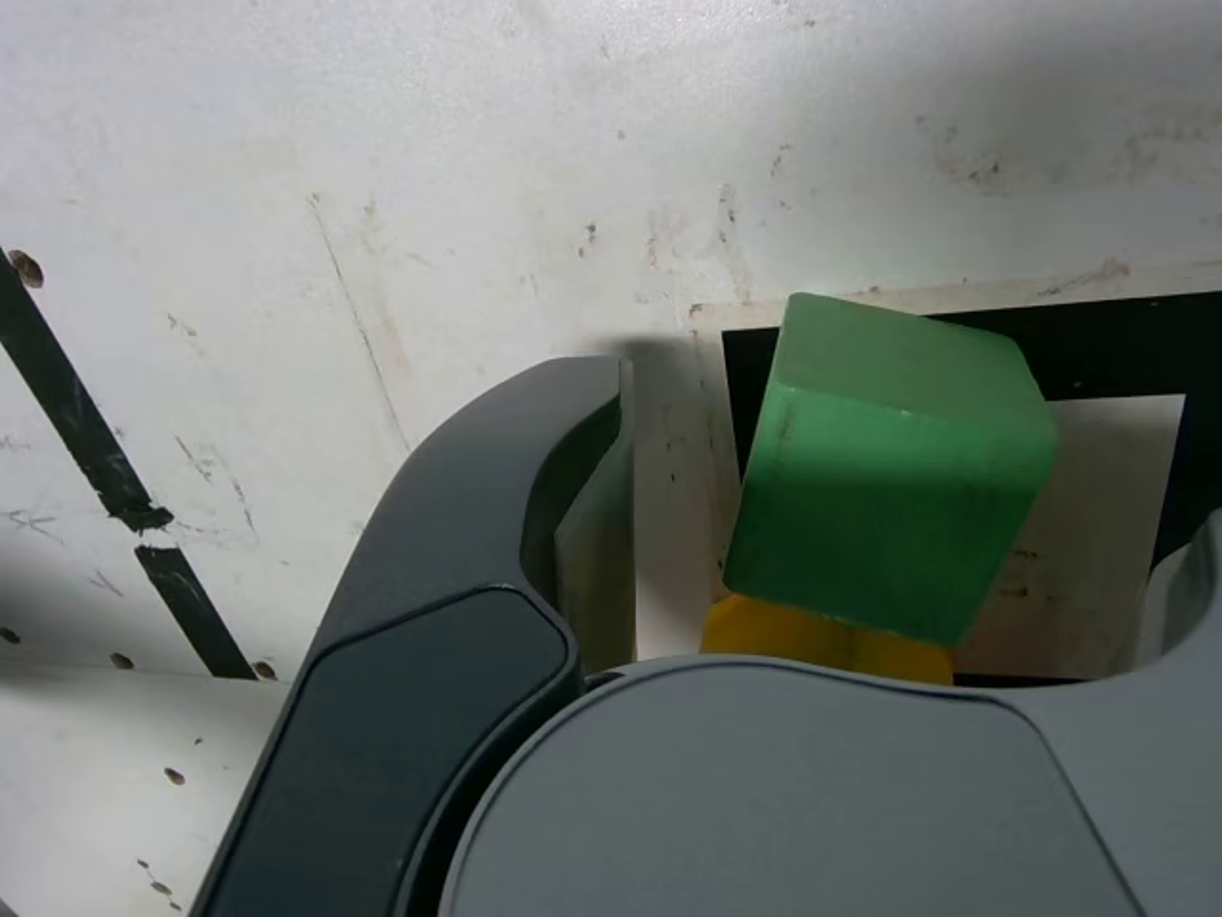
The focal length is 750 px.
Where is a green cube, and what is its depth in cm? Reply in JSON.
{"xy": [886, 486], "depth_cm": 10.3}
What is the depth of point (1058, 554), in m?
0.147
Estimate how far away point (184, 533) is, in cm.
21.6
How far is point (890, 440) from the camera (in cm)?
10.1
